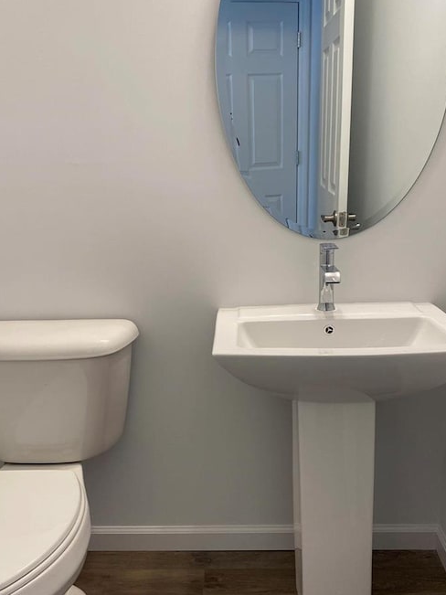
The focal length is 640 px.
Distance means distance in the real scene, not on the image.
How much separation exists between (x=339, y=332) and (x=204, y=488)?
66 cm

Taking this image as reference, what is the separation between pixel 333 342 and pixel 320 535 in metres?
0.49

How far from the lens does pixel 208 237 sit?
172 cm

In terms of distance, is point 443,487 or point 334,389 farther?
point 443,487

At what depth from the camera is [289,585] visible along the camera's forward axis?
1803 millimetres

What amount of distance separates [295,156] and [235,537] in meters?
1.16

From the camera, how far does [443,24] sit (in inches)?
62.8

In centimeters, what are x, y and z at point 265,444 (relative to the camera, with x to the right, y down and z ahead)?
(13, 44, 188)

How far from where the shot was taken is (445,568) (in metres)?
1.84

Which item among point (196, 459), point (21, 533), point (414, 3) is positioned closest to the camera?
point (21, 533)

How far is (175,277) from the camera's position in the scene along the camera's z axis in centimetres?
176

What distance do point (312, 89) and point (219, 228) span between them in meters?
0.43

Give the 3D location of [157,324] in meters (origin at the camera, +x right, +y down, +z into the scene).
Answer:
(-0.18, 0.08, 1.79)

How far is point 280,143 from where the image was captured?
166 cm

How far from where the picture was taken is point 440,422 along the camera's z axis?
1855 millimetres

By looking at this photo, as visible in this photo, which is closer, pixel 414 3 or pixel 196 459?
pixel 414 3

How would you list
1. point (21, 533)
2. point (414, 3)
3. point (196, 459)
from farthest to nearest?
1. point (196, 459)
2. point (414, 3)
3. point (21, 533)

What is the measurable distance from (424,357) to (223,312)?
0.59m

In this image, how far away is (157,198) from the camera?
1703 mm

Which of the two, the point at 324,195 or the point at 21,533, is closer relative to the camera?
the point at 21,533

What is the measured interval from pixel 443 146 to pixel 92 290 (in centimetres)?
101

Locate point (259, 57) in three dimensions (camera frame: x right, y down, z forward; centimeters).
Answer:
(9, -60, 161)

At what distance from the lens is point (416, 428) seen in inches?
73.3
